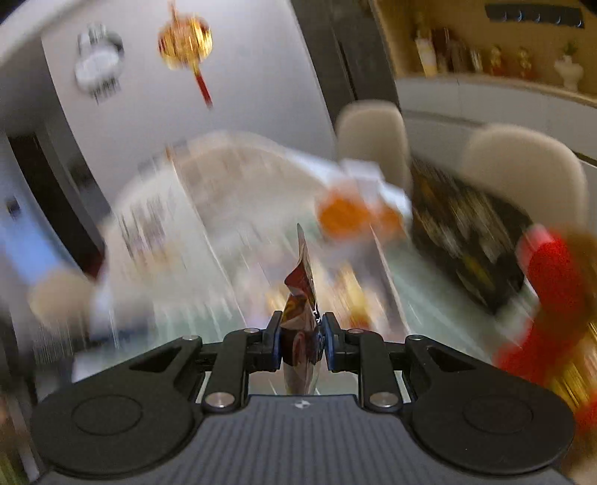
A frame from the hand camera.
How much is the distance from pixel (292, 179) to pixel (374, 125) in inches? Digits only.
21.9
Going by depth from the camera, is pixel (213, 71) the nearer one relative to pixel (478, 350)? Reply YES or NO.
NO
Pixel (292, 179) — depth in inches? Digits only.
27.8
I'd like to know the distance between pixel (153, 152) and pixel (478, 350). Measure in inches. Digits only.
80.7
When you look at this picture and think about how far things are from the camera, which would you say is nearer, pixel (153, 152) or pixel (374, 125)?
pixel (374, 125)
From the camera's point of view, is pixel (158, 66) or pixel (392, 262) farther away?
pixel (158, 66)
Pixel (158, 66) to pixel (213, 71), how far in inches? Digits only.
16.0
